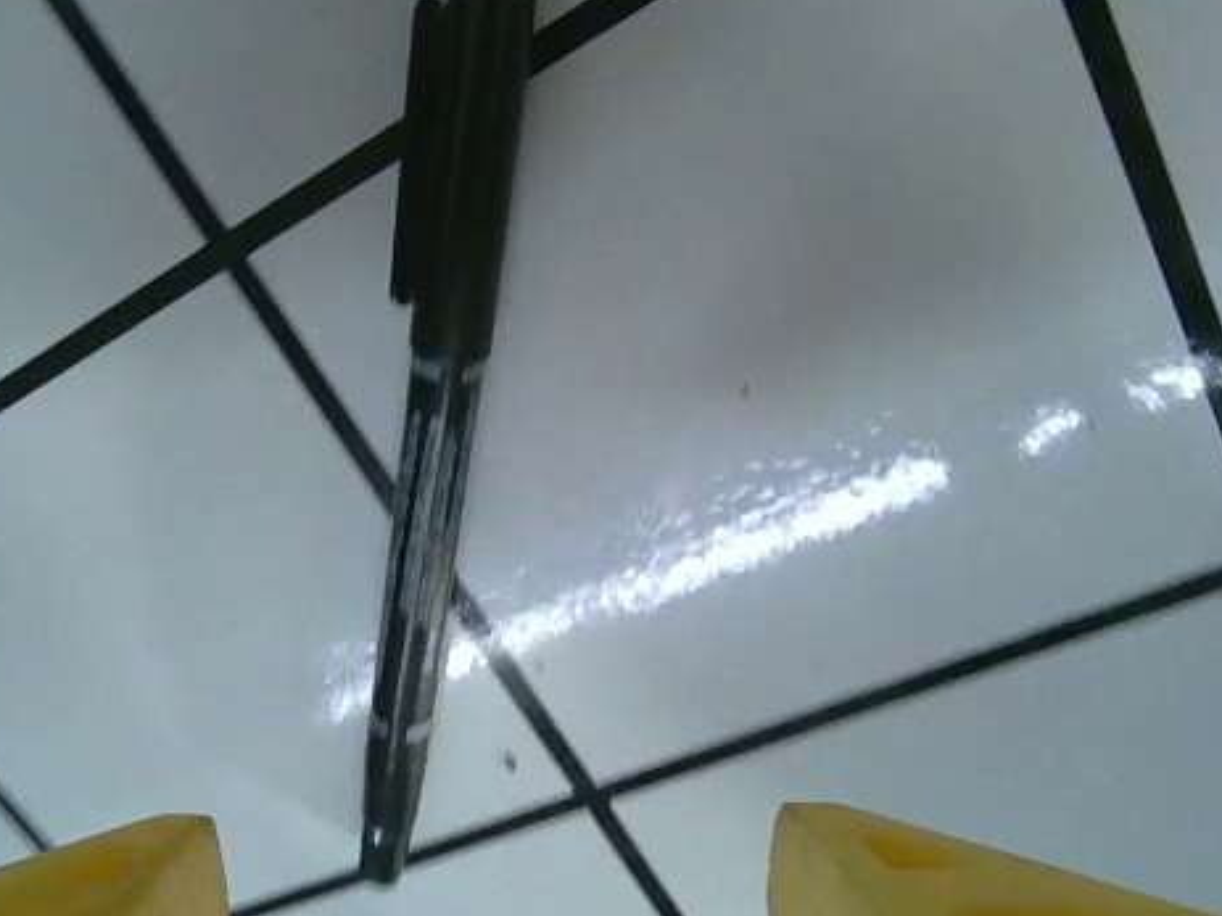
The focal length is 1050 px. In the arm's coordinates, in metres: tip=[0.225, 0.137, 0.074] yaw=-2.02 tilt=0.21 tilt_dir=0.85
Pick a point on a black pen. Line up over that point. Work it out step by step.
Black pen: at (431, 394)
Spot straight below the gripper: (570, 560)
Gap right in the image ≈ -0.018 m
Gap up in the image ≈ 0.026 m
Image right, in the arm's axes = (cos(yaw), sin(yaw)) = (cos(-2.02), sin(-2.02)) = (-0.434, -0.901)
Image up, in the arm's axes = (-sin(yaw), cos(yaw)) = (0.901, -0.434)
Move = gap right · image right + gap up · image up = -0.018 · (-0.434, -0.901) + 0.026 · (0.901, -0.434) = (0.031, 0.005) m
Goal = tip + move = (0.225, 0.137) + (0.031, 0.005) = (0.256, 0.142) m
Distance to move = √(0.031² + 0.005²) = 0.031 m
Lined up already (within 0.02 m)? 0.031 ≥ 0.02, so no
